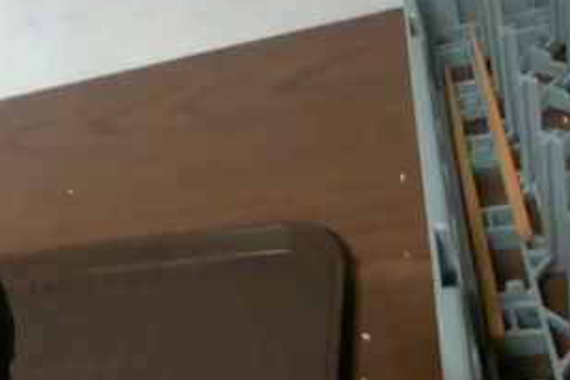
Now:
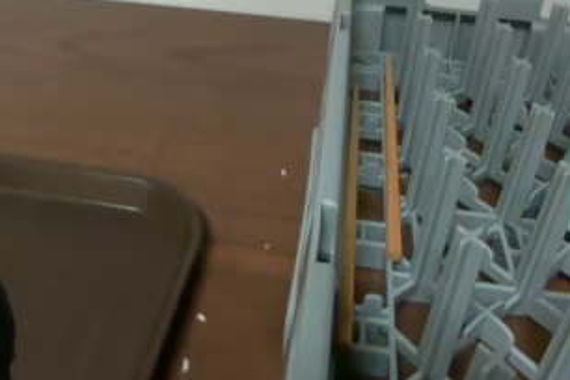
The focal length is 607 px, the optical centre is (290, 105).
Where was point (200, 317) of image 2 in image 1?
[364, 336]
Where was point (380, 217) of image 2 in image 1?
[503, 198]
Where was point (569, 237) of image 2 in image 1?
out of view
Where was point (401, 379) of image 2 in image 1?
[561, 355]
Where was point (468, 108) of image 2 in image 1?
[564, 57]
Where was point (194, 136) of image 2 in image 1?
[312, 164]
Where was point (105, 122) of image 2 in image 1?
[232, 174]
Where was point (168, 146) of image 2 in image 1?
[292, 181]
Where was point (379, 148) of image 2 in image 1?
[484, 126]
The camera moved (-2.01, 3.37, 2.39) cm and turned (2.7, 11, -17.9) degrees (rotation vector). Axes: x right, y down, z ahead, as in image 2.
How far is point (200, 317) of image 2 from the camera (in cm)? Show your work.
Match in image 1: (364, 336)
Lens distortion: small
With the camera's turn undone = (364, 336) rotated by (-2.7, -11, 17.9) degrees = (168, 364)
Parallax in y = 364 − 317 = 47 px
Pixels from centre = 364 − 105 = 259 px
Depth = (focal length × move down − pixels from centre × move ahead) / parallax = (607 × 3.37 − 259 × 2.39) / 47 = (2045.59 − 619.01) / 47 = 1426.58 / 47 = 30.4 cm
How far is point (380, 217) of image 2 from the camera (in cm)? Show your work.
Match in image 1: (503, 198)
Lens distortion: small
With the camera's turn undone = (503, 198) rotated by (-2.7, -11, 17.9) degrees = (341, 264)
Parallax in y = 264 − 217 = 47 px
Pixels from centre = 264 − 105 = 159 px
Depth = (focal length × move down − pixels from centre × move ahead) / parallax = (607 × 3.37 − 159 × 2.39) / 47 = (2045.59 − 380.01) / 47 = 1665.58 / 47 = 35.4 cm
